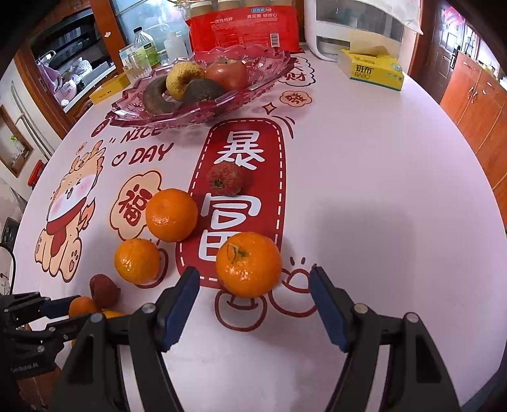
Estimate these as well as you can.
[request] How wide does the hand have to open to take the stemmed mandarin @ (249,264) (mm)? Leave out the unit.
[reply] 42
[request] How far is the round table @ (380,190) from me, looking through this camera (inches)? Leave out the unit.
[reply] 6.5
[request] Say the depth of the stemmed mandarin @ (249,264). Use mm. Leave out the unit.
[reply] 113
